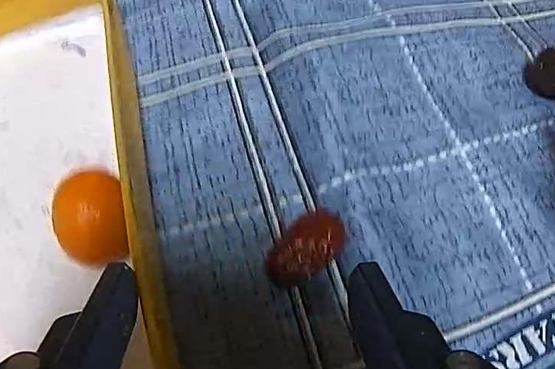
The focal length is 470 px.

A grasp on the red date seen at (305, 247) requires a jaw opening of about 19 millimetres.
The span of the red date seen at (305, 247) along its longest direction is 32 millimetres.
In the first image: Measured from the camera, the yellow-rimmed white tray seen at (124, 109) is 175 millimetres away.
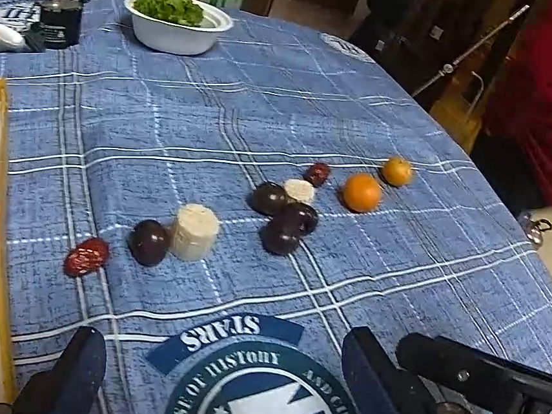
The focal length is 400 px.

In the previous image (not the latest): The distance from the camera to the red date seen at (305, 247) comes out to 154 millimetres.
